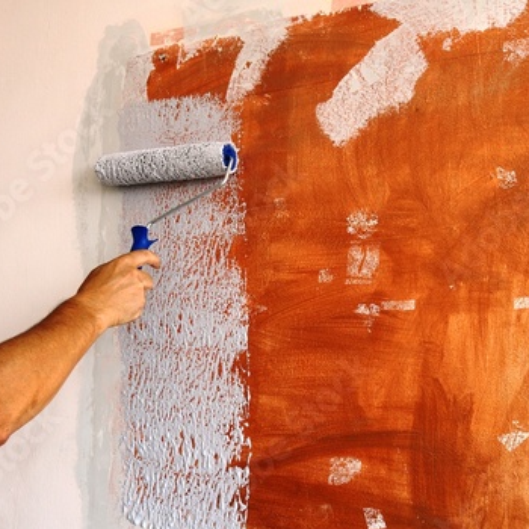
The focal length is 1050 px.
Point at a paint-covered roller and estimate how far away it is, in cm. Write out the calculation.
Pixel: (168, 173)
Edge pixels: (103, 183), (236, 156)
Apparent size = sqrt((236 - 103)^2 + (183 - 156)^2) = 136 px
Real size ≈ 24.0 cm
Distance from the camera = focal length * real size / apparent size = 1050 * 24.0 / 136 = 185.3 cm
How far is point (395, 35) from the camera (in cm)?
173.5
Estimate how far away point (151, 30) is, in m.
1.964
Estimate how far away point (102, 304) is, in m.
1.797
